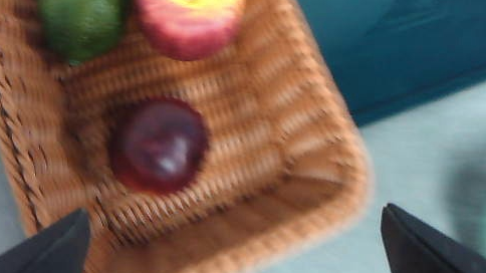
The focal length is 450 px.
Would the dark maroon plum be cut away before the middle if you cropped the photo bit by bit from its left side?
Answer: yes
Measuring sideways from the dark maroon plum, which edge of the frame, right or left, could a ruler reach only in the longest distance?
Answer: right
